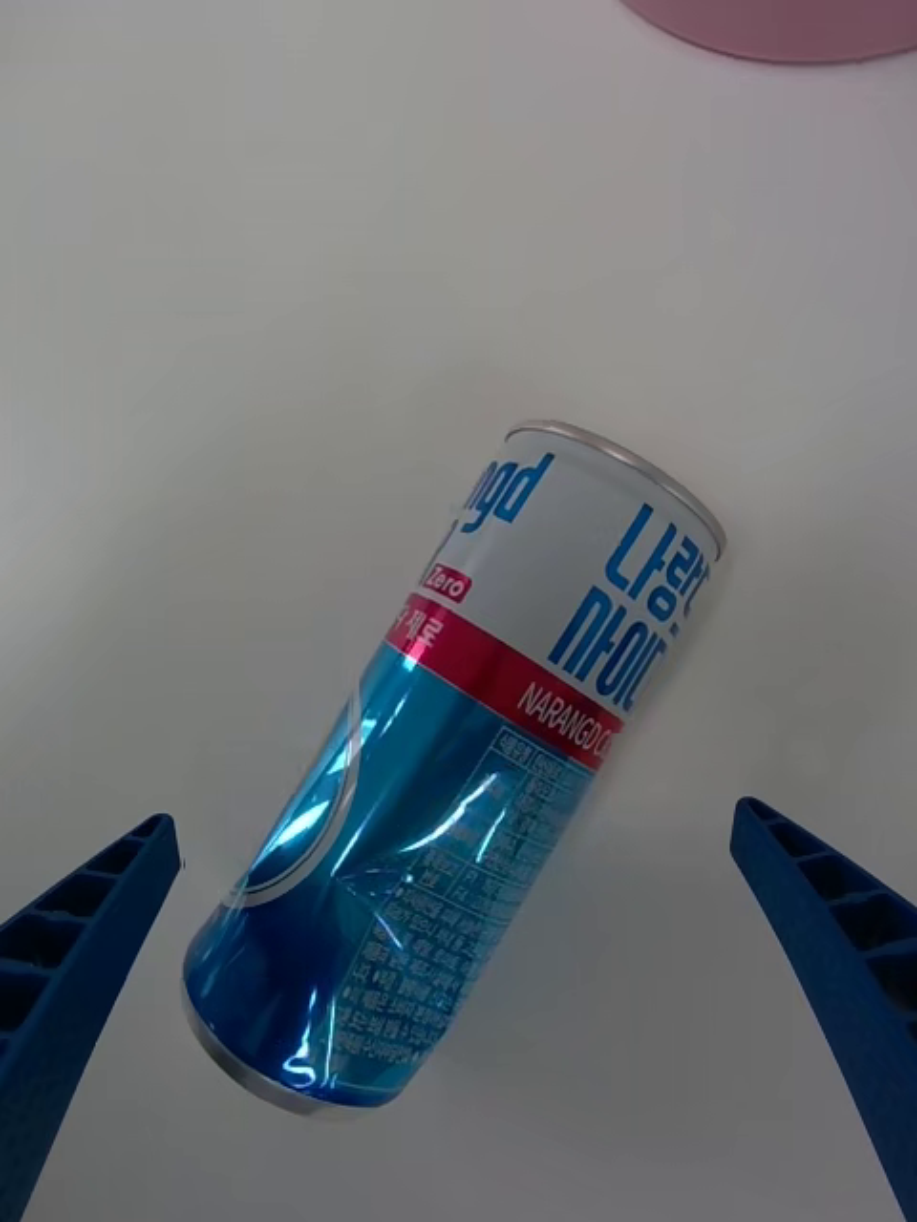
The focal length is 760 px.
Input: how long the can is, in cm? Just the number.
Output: 13.0
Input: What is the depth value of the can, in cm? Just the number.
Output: 13.3
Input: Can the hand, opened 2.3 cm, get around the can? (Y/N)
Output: N
